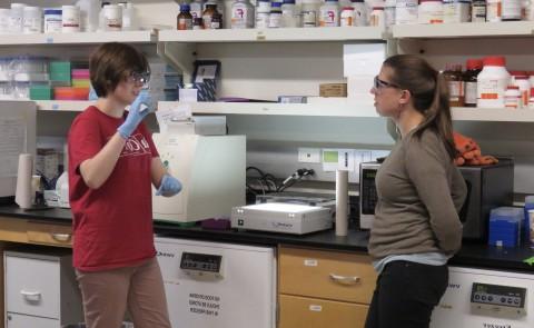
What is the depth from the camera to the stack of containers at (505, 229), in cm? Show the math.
Edges: (505, 206), (505, 247)
True size across the line of sight ≈ 14.5 cm
Size in pixels = 247 - 206 = 41 px
Focal length ≈ 790 px
Distance from the camera = focal length × true size / size in pixels = 790 × 14.5 / 41 = 279.4 cm
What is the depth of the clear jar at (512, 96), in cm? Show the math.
Edges: (512, 85), (512, 108)
True size across the line of sight ≈ 8.2 cm
Size in pixels = 108 - 85 = 23 px
Distance from the camera = focal length × true size / size in pixels = 790 × 8.2 / 23 = 281.7 cm
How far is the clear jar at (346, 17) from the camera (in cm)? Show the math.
Edges: (347, 6), (347, 26)
True size across the line of sight ≈ 8.2 cm
Size in pixels = 26 - 6 = 20 px
Distance from the camera = focal length × true size / size in pixels = 790 × 8.2 / 20 = 323.9 cm
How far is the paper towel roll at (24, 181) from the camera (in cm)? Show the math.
Edges: (25, 153), (24, 209)
True size across the line of sight ≈ 25.5 cm
Size in pixels = √((25 - 24)² + (209 - 153)²) = 56 px
Distance from the camera = focal length × true size / size in pixels = 790 × 25.5 / 56 = 359.7 cm
